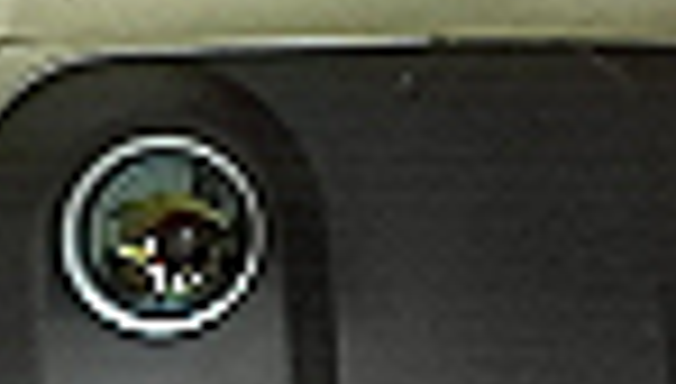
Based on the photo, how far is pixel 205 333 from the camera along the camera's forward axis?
229 mm

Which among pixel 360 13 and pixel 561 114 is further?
pixel 360 13

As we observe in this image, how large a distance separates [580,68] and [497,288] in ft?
0.270

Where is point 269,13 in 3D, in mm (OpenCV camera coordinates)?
(-44, -115, 536)

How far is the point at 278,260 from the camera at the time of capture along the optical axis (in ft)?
0.780

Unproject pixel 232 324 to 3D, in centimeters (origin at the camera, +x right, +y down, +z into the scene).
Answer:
(-2.9, 3.7, 23.2)

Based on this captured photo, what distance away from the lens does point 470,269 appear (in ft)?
0.854

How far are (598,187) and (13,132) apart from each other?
18.4 cm

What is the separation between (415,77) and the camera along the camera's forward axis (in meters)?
0.260

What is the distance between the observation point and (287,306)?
23.8 centimetres

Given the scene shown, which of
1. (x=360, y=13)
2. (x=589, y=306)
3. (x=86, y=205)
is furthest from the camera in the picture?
(x=360, y=13)

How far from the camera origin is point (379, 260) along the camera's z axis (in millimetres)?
250

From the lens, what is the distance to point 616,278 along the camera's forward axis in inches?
10.99

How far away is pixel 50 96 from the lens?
0.719 ft

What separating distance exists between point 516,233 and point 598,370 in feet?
0.176

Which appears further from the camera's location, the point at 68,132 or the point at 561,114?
the point at 561,114

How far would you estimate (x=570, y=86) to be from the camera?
0.281 metres

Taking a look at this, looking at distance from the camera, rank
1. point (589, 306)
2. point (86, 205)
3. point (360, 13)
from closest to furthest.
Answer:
point (86, 205) → point (589, 306) → point (360, 13)

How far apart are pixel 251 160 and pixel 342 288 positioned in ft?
0.153

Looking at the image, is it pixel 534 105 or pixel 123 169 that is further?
pixel 534 105

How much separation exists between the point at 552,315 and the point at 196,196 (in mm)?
124

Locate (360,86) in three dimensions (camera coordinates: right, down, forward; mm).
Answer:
(7, -32, 253)
